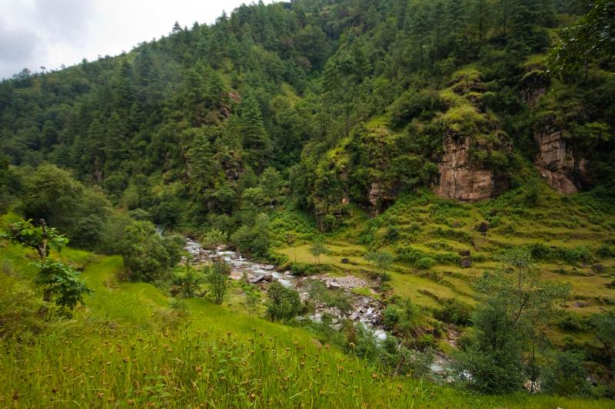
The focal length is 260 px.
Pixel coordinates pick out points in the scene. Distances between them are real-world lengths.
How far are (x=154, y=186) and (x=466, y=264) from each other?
65.8 m

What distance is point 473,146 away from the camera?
126 feet

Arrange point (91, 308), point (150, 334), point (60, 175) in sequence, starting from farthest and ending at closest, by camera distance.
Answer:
point (60, 175)
point (91, 308)
point (150, 334)

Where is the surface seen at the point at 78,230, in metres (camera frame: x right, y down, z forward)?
(-18.36, 2.10, 21.20)

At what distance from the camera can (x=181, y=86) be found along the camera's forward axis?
251 ft

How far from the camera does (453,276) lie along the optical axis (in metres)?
29.4

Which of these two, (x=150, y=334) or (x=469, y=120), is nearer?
(x=150, y=334)

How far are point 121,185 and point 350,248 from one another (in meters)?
60.6

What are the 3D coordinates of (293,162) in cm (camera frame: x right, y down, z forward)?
(-374, -1113, 6950)

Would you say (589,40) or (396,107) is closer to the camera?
(589,40)

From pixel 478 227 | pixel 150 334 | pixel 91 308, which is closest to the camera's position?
pixel 150 334

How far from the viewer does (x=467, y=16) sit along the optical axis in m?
49.1

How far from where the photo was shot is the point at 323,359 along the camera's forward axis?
13.2ft

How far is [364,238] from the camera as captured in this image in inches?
1642

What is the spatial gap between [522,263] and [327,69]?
63.8m

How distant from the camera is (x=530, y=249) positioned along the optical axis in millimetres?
28812

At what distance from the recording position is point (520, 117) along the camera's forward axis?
133 feet

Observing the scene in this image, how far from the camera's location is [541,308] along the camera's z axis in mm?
15867

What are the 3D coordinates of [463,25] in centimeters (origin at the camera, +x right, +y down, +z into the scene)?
(2933, -3375, 4975)

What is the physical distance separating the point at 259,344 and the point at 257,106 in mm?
71302

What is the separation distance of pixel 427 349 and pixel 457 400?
51.6ft

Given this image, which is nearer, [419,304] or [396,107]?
[419,304]

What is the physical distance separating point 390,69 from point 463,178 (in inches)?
1259
